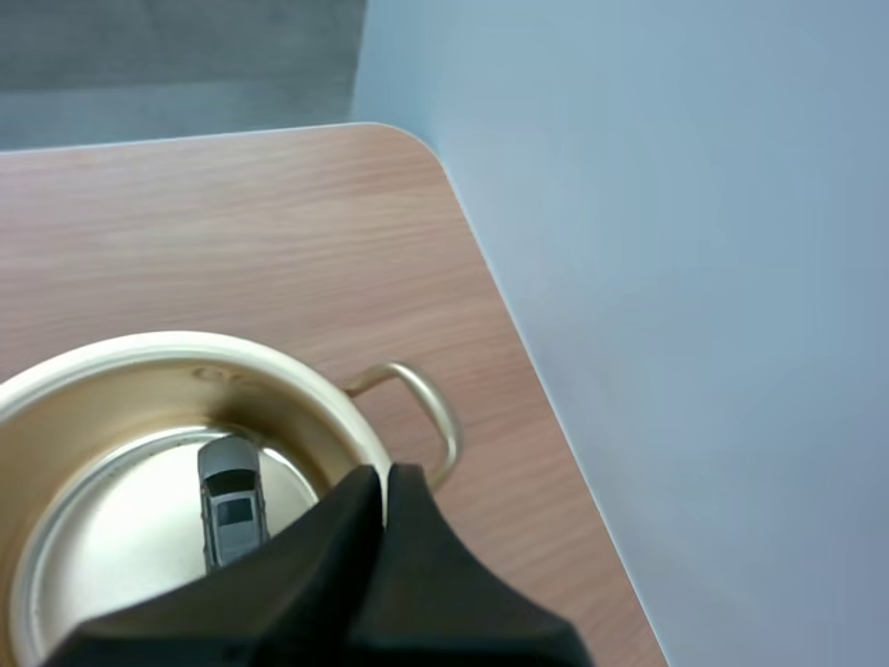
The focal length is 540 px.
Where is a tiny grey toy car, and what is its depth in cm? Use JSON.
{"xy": [232, 506], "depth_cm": 17.9}
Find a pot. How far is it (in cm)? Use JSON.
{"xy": [106, 424], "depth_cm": 19.8}
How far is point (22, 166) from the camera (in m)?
0.283
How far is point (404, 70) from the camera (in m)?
0.386
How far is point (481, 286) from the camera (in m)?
0.342
